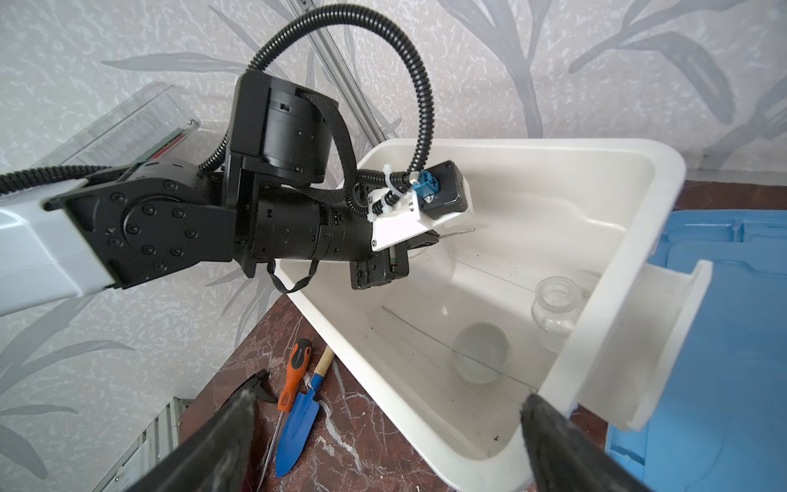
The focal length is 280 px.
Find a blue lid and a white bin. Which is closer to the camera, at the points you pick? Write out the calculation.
Blue lid: pixel (711, 441), depth ≈ 20.4 cm
White bin: pixel (572, 202), depth ≈ 24.1 cm
Compare the depths: 20.4 < 24.1
Closer: blue lid
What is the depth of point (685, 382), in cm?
22.8
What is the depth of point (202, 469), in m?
0.069
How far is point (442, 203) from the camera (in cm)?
20.0
